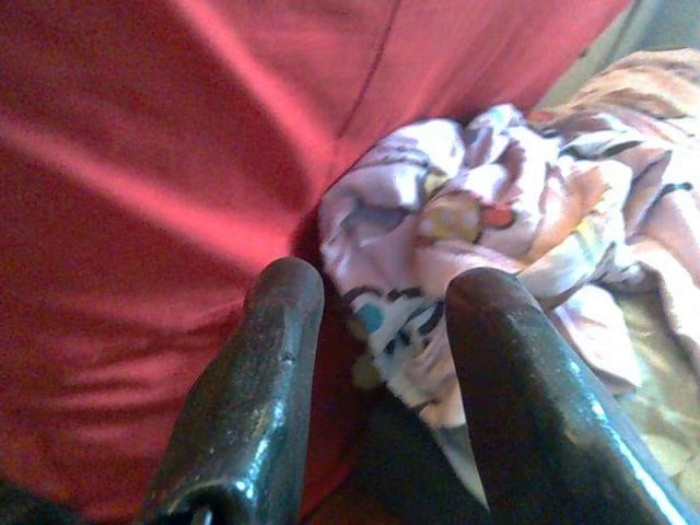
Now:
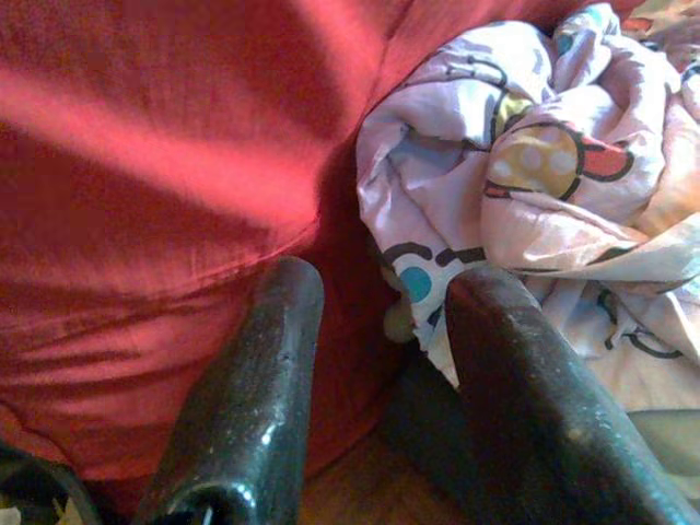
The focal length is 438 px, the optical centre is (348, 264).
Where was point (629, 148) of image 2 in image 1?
[513, 207]
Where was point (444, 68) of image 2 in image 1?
[382, 155]
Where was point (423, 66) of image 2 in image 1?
[366, 155]
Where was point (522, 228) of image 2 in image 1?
[445, 266]
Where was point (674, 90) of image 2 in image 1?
[552, 166]
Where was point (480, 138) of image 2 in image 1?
[412, 205]
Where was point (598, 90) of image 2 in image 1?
[498, 167]
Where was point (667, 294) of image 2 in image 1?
[557, 310]
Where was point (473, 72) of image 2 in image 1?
[404, 157]
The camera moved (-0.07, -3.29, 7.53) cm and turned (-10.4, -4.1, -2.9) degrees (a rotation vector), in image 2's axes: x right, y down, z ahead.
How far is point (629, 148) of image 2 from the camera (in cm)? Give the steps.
Match in image 1: (513, 207)
Lens distortion: small
Corrected for the turn = (513, 207) rotated by (10.4, 4.1, 2.9) degrees = (563, 130)
Disparity in x = 563 − 629 = -66 px
Pixels from centre = 563 − 348 = 215 px
Depth = (focal length × move right − pixels from centre × move ahead) / disparity = (438 × (-0.07) − 215 × 7.53) / (-66) = (-30.66 − 1618.95) / (-66) = -1649.61 / (-66) = 25.0 cm
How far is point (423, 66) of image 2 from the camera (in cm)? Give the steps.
Match in image 1: (366, 155)
Lens distortion: small
Corrected for the turn = (366, 155) rotated by (10.4, 4.1, 2.9) degrees = (408, 67)
Disparity in x = 408 − 423 = -15 px
Pixels from centre = 408 − 348 = 60 px
Depth = (focal length × move right − pixels from centre × move ahead) / disparity = (438 × (-0.07) − 60 × 7.53) / (-15) = (-30.66 − 451.8) / (-15) = -482.46 / (-15) = 32.2 cm
